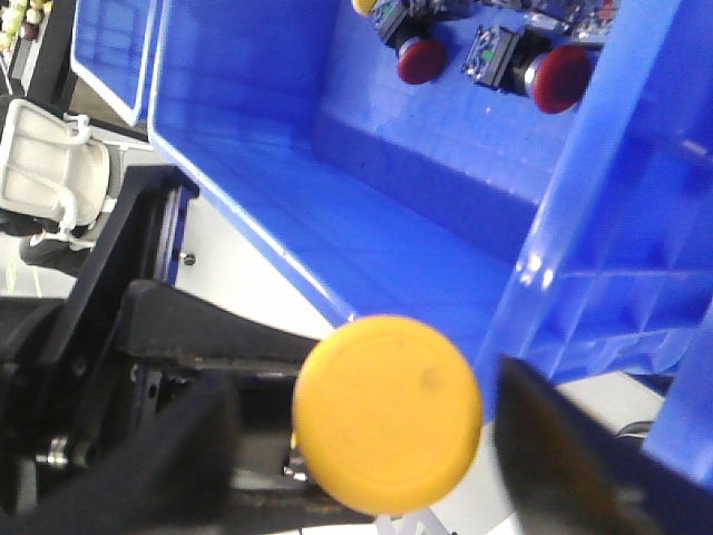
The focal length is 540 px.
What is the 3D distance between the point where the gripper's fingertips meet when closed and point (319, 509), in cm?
5.1

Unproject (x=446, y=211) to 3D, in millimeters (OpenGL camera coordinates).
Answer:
(67, 35, -428)

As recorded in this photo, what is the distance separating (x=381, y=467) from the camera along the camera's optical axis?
0.310ft

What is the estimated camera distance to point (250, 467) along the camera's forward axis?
0.458 feet

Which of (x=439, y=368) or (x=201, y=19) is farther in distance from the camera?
(x=201, y=19)

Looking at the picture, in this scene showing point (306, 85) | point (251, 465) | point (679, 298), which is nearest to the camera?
point (251, 465)

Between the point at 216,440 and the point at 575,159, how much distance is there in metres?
0.116

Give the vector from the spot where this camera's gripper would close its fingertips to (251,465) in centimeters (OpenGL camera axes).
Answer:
(-2.8, -2.1, -2.1)

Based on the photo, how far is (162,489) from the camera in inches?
3.07

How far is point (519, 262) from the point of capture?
0.166 m

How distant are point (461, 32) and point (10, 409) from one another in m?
0.380

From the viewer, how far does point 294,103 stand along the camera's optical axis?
56.7 centimetres

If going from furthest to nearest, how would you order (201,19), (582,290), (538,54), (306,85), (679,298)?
(306,85)
(201,19)
(538,54)
(679,298)
(582,290)

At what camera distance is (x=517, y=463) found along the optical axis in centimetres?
10.3

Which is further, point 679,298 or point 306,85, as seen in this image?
point 306,85

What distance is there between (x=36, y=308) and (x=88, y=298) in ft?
0.051

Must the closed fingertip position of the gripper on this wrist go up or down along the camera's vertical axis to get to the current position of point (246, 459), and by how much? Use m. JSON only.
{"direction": "down", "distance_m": 0.019}

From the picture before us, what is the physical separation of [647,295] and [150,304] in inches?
6.92

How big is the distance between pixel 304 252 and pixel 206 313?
152 mm

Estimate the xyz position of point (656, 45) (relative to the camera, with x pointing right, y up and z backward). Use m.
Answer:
(0.072, 0.051, -0.134)

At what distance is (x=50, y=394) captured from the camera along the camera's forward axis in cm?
14.6

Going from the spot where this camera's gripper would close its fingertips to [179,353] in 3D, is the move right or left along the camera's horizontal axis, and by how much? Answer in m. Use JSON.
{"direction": "left", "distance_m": 0.050}

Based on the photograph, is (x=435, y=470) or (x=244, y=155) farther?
(x=244, y=155)

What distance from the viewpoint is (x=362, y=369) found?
100 millimetres

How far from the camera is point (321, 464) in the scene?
9.6 centimetres

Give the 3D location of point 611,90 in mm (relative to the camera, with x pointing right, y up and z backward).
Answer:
(65, 43, -143)

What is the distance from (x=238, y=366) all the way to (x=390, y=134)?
0.374m
